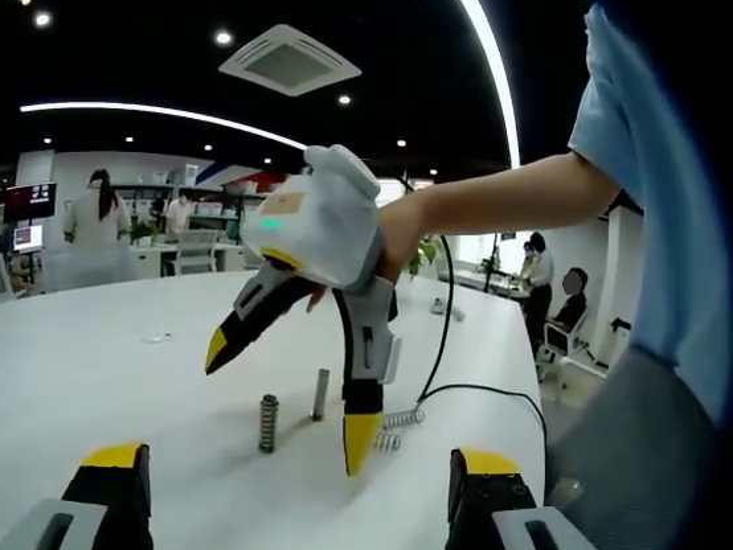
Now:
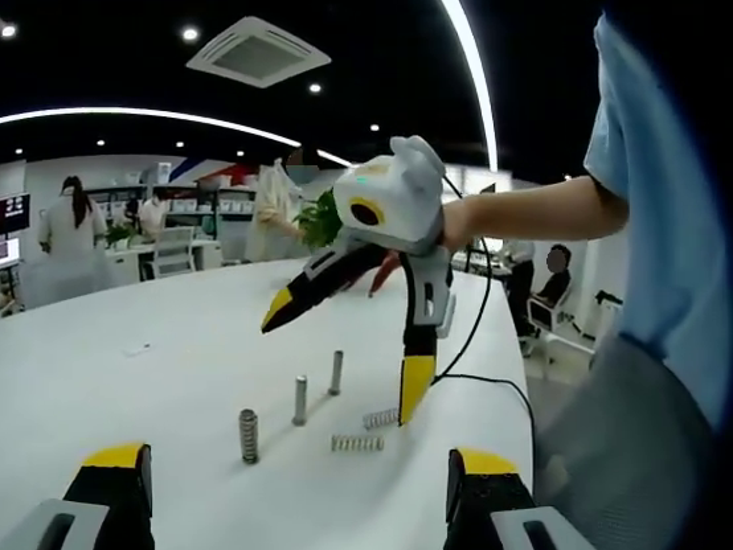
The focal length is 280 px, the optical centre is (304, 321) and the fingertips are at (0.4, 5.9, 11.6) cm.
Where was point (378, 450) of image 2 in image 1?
[393, 449]
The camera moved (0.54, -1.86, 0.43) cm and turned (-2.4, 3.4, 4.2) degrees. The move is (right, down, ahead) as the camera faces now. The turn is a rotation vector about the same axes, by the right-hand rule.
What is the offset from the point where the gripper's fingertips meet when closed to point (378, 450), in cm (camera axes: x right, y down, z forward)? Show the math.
Match in image 1: (393, 449)
Lens distortion: noticeable, but triangulation still works here
With the camera's turn undone = (393, 449) rotated by (2.4, -3.4, -4.2) degrees = (382, 427)
Shift in y = 427 - 450 = -23 px
Pixels from centre = 427 - 321 = 106 px
Depth = (focal length * move down - pixels from centre * move ahead) / shift = (280 * (-1.86) - 106 * 0.43) / (-23) = (-520.8 - 45.58) / (-23) = -566.38 / (-23) = 24.6 cm
Right of the camera ~ 7.2 cm
Down from the camera ~ 12.6 cm
Offset = (right, down, depth) - fingertips = (7.2, 12.6, 24.6) - (0.4, 5.9, 11.6) = (6.8, 6.7, 13.0) cm
Would the fingertips close on that exact spot? no
